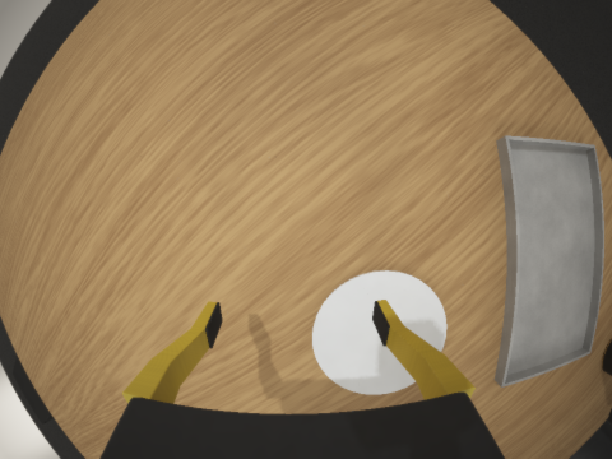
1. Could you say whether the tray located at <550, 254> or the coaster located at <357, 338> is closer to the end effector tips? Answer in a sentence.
Measured against the tray located at <550, 254> and the coaster located at <357, 338>, the gripper tips sit closer to the coaster.
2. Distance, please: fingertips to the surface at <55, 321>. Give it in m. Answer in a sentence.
The distance from the fingertips to the surface at <55, 321> is 0.353 meters.
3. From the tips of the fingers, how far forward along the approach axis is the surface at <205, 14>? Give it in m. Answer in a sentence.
The fingertips would draw level with the surface at <205, 14> after a forward move of 0.127 meters.
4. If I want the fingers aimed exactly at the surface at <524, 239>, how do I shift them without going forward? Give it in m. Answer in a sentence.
The planar move that aligns the end effector with the surface at <524, 239> is 0.182 meters right and 0.037 meters up.
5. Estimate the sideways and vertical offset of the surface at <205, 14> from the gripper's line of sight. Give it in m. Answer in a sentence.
For a straight-on approach to the surface at <205, 14>, shift the end effector 0.093 meters left and 0.246 meters up.
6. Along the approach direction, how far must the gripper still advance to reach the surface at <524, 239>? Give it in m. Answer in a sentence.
The forward offset of the surface at <524, 239> from the gripper's fingertips along the approach axis is 0.017 meters.
